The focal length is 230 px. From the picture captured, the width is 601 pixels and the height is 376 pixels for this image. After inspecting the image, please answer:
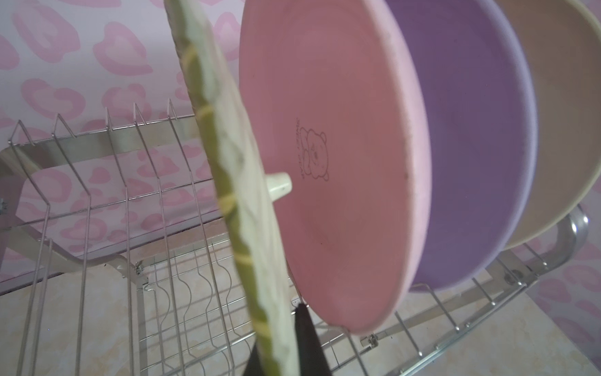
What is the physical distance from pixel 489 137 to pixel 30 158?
325 millimetres

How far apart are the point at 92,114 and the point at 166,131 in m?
0.214

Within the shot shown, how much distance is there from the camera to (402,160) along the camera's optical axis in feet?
0.215

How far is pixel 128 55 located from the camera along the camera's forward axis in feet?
0.947

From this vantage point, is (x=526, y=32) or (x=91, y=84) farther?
(x=91, y=84)

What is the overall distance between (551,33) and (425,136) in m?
0.146

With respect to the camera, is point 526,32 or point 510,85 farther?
point 526,32

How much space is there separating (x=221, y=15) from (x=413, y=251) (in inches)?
14.70

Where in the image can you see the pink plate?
[335, 158]

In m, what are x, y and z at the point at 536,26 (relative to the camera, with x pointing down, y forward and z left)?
(-0.088, 0.142, -0.137)

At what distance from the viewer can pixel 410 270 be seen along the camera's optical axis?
0.075 meters

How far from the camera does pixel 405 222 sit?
0.071m

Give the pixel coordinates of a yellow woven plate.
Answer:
(228, 179)

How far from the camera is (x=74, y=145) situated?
192mm

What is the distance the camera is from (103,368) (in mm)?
370

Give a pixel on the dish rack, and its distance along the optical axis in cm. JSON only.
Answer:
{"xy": [83, 149], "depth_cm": 19.8}

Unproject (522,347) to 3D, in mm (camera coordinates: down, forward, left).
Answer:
(314, 516, -466)

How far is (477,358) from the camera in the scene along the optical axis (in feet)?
1.596

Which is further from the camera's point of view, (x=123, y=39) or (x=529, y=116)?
(x=123, y=39)

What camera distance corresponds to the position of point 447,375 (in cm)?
45.9
